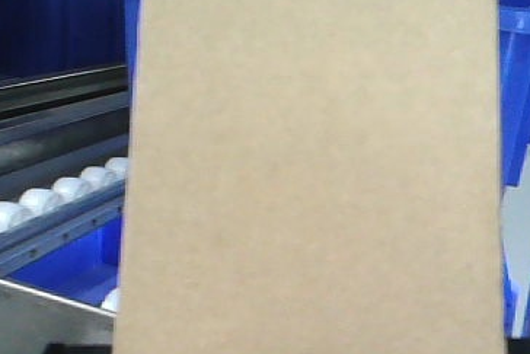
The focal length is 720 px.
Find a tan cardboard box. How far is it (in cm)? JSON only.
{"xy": [306, 217], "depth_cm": 8.8}
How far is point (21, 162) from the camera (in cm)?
66.6
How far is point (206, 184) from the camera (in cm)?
8.9
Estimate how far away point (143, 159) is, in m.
0.090
